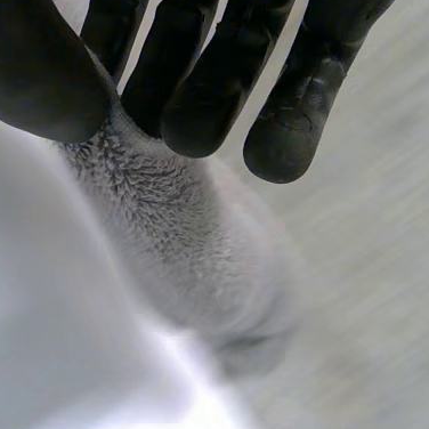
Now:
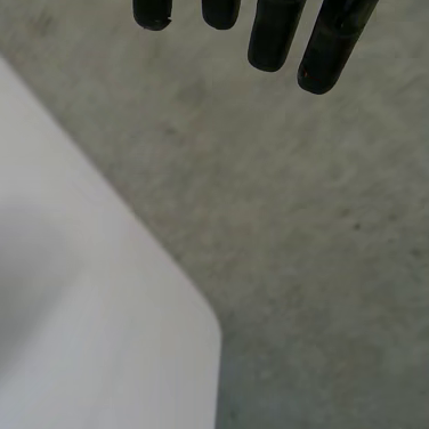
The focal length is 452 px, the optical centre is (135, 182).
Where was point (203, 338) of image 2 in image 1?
out of view
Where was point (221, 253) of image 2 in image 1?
out of view
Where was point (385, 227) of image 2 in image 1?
out of view
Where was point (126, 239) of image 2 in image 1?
out of view
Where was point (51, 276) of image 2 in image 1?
out of view
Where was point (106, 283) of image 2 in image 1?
out of view
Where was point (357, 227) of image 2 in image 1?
out of view
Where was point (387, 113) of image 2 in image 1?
out of view
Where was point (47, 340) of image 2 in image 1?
out of view
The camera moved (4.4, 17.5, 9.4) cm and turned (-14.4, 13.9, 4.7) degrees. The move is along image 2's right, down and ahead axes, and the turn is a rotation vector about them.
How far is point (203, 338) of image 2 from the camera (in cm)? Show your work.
In image 1: out of view, so can't triangulate
Depth ≈ 52.6 cm
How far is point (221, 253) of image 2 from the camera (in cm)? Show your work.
In image 1: out of view, so can't triangulate
Depth ≈ 58.9 cm
